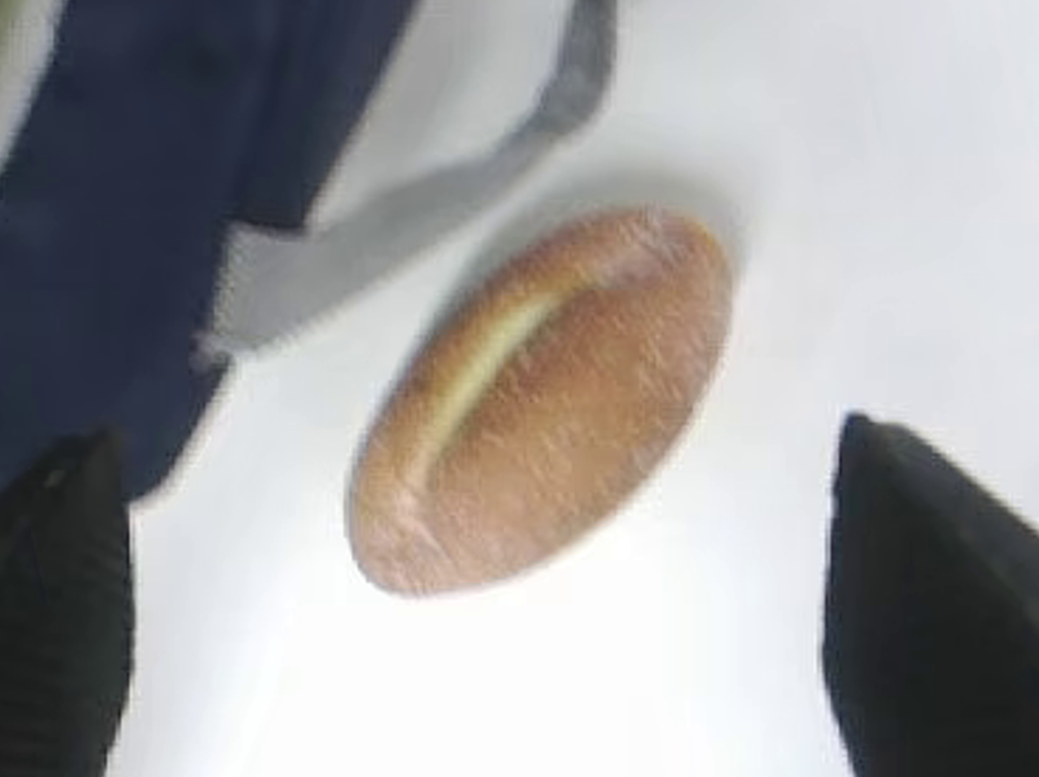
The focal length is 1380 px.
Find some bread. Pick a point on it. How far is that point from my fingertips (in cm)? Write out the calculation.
Where the fingertips would meet: at (475, 528), depth ≈ 12.1 cm
Bread: at (550, 375), depth ≈ 30.6 cm
Ahead = object depth - fingertip depth = 30.6 - 12.1 = 18.5 cm
Right of the fingertips ≈ 1.5 cm
Down from the fingertips ≈ 0.5 cm
Distance = √(ahead² + right² + down²) = √(18.5² + 1.5² + 0.5²) = 18.6 cm
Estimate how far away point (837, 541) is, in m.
0.116
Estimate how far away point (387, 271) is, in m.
0.365
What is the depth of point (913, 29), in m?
0.373
